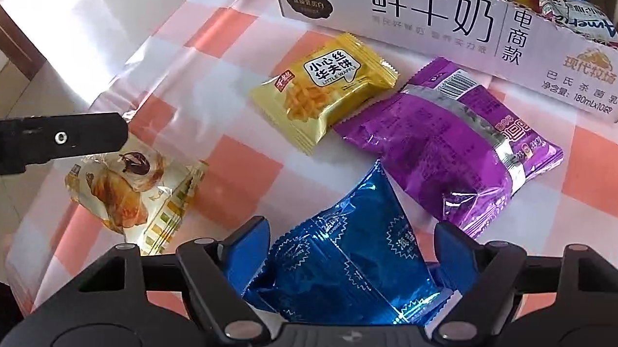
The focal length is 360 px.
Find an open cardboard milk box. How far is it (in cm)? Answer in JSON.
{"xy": [439, 17], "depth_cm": 21.8}
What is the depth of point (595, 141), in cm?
20.8
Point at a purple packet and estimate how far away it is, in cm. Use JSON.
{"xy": [453, 143], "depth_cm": 18.3}
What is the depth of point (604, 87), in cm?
19.1
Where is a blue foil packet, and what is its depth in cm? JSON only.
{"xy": [353, 266], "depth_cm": 11.5}
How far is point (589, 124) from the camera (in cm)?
21.5
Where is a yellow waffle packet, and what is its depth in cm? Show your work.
Location: (321, 93)
Edges: (275, 126), (371, 49)
Size in the image = √((371 − 275)² + (126 − 49)²) = 123 px
Physical size ≈ 8.7 cm
Distance = focal length × physical size / size in the image = 360 × 8.7 / 123 = 25.5 cm
